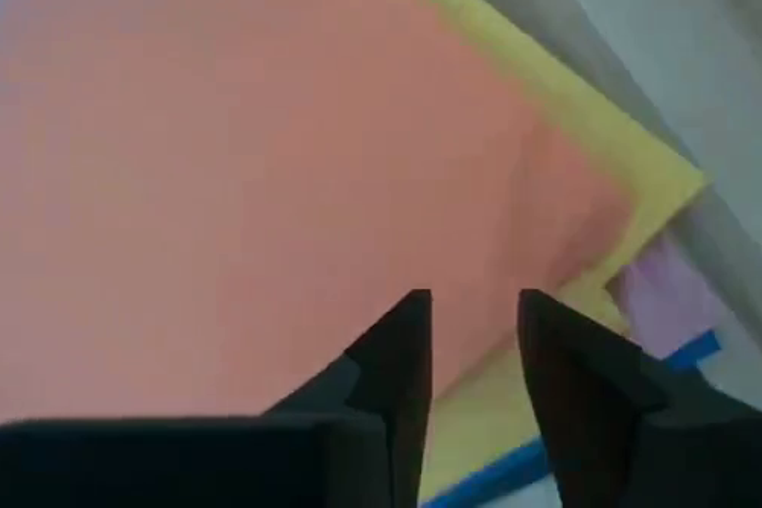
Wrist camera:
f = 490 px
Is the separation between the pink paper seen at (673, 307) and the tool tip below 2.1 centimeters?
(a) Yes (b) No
(b) No
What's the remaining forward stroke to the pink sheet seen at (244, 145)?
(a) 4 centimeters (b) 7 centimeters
(b) 7 centimeters
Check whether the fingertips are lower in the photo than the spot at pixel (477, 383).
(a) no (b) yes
(a) no
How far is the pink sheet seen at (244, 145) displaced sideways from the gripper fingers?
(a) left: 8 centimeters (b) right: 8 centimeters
(a) left: 8 centimeters
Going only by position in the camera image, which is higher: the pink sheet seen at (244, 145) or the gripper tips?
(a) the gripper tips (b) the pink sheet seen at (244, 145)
(b) the pink sheet seen at (244, 145)
